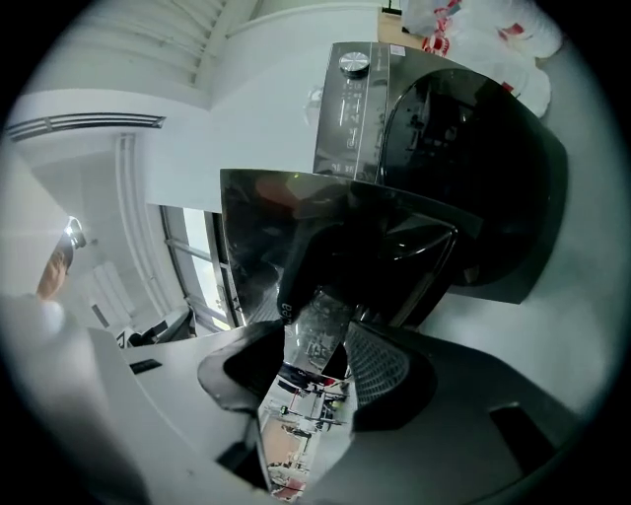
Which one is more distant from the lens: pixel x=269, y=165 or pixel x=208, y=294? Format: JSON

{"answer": "pixel x=208, y=294"}

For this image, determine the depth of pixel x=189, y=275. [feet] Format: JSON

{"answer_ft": 9.8}

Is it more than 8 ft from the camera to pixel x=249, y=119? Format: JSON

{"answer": false}

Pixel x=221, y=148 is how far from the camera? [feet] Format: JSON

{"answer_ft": 4.1}

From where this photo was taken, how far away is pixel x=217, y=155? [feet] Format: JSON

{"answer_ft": 4.3}

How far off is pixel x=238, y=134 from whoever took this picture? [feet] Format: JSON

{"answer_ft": 3.8}

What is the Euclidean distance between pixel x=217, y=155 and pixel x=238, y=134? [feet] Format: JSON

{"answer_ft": 1.2}

